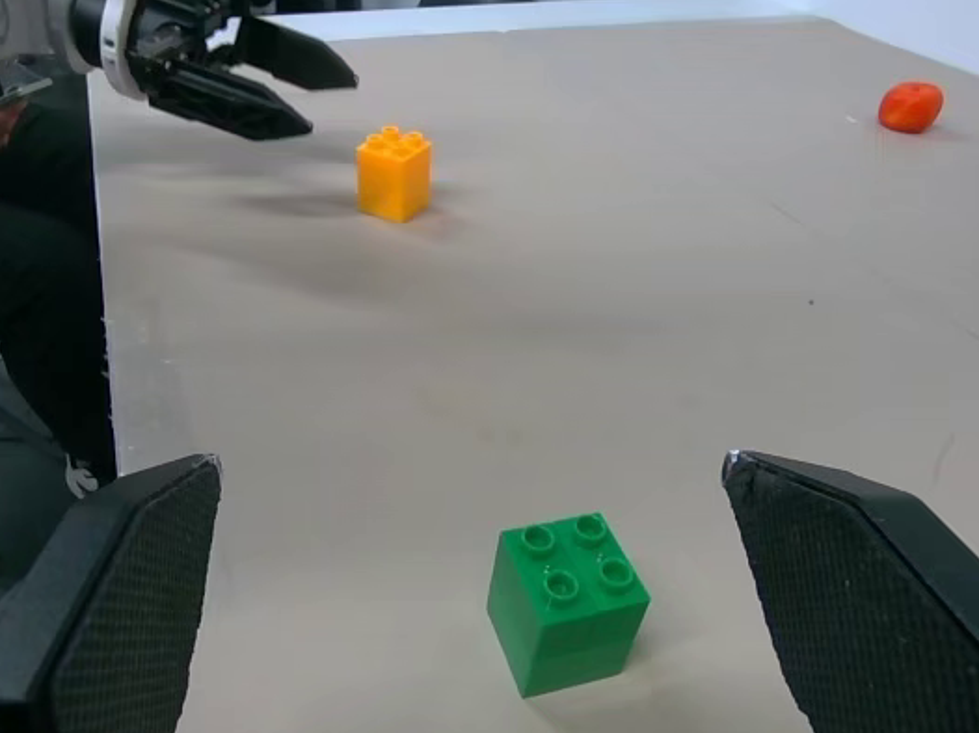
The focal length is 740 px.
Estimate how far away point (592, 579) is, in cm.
18.9
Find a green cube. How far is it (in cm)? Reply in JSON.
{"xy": [568, 598], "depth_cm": 18.0}
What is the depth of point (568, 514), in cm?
24.5
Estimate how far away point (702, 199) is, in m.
0.430
